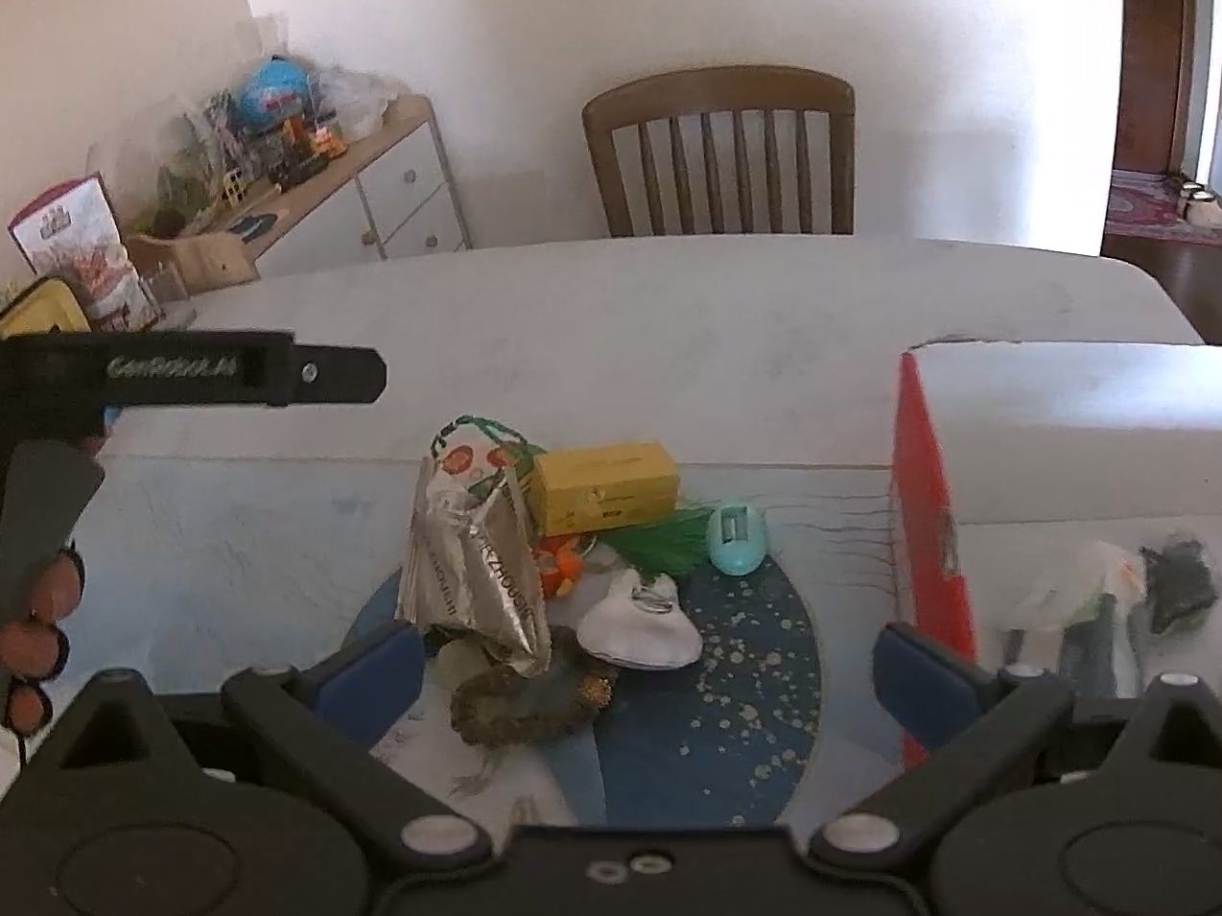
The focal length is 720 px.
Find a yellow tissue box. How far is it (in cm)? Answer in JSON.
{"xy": [617, 485], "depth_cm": 34.8}
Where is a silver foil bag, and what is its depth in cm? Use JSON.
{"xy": [473, 576], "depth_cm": 31.0}
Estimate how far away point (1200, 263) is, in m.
1.838
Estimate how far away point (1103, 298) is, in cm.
47.0
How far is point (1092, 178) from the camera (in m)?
1.062
